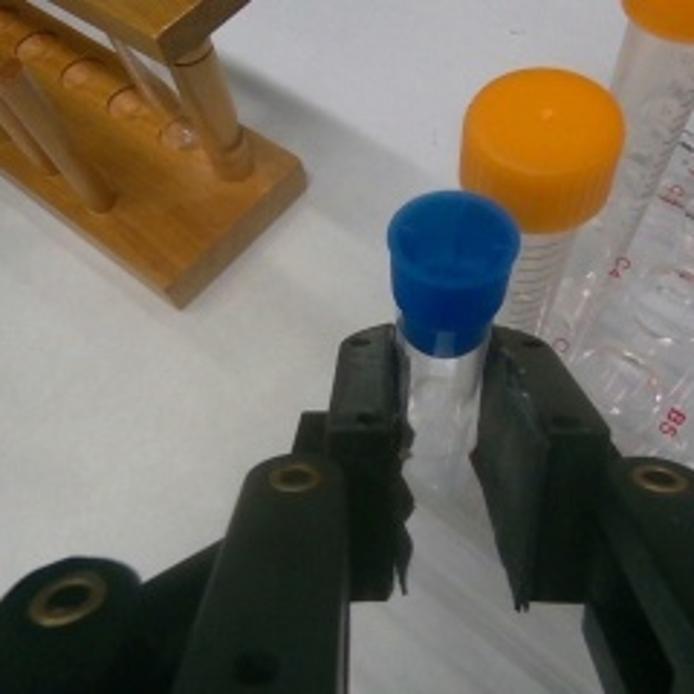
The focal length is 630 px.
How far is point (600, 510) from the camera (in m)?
0.07
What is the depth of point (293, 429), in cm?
19.3
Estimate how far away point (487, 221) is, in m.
0.07
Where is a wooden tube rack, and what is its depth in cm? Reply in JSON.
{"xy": [172, 200], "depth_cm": 21.8}
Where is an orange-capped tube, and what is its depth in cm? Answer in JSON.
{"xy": [542, 120], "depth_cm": 8.1}
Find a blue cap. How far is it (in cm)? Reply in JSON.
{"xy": [452, 235], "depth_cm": 6.6}
